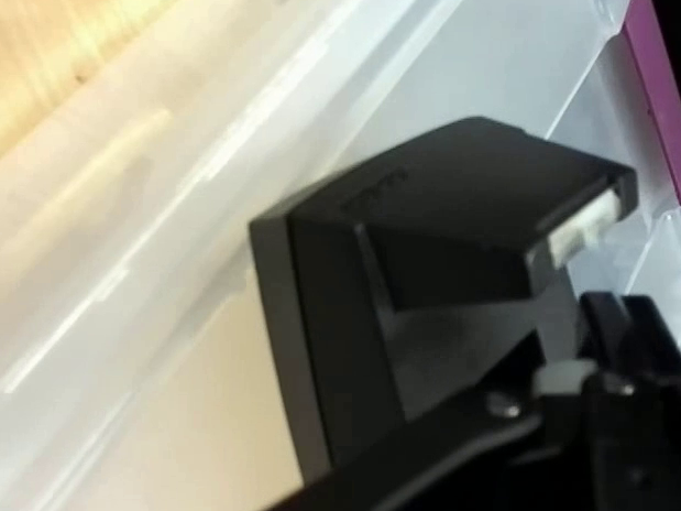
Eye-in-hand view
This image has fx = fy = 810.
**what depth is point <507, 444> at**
10.9 cm

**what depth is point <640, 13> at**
30.5 cm

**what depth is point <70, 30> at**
31.9 cm

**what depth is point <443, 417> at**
11.5 cm

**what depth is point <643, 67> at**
31.3 cm

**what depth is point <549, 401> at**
12.6 cm

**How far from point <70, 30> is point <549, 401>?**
25.6 cm

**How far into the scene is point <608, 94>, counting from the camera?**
31.3 cm

